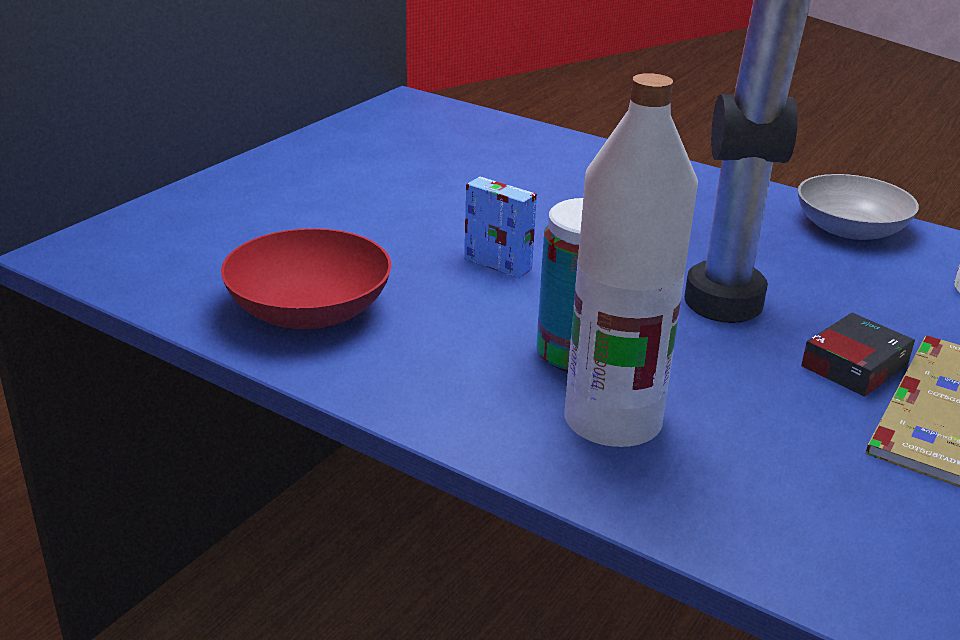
- please estimate depth for the bowl located at column 856, row 205
[a] 755 millimeters
[b] 1350 millimeters
- [b]
- please estimate depth for the box located at column 857, row 353
[a] 1013 millimeters
[b] 559 millimeters
- [a]
- please estimate depth for the bottle located at column 630, row 273
[a] 449 millimeters
[b] 128 millimeters
[c] 842 millimeters
[d] 240 millimeters
- [c]
